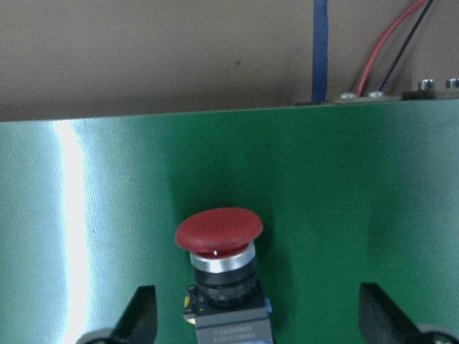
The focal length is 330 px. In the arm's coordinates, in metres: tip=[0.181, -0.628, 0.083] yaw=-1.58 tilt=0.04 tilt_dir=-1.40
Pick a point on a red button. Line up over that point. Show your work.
Red button: pixel (216, 233)
Going straight down, the gripper lands at: (255, 292)
Offset right in the image ≈ -0.017 m
Offset up in the image ≈ 0.034 m
Image right, in the arm's axes = (cos(yaw), sin(yaw)) = (cos(-1.58), sin(-1.58)) = (-0.009, -1.000)
Image up, in the arm's axes = (-sin(yaw), cos(yaw)) = (1.000, -0.009)
Move = offset right × image right + offset up × image up = -0.017 × (-0.009, -1.000) + 0.034 × (1.000, -0.009) = (0.034, 0.017) m
Target = tip + move = (0.181, -0.628) + (0.034, 0.017) = (0.215, -0.611) m
Distance to move = √(0.034² + 0.017²) = 0.038 m
Lined up before the move (within 0.02 m)? 0.038 ≥ 0.02, so no
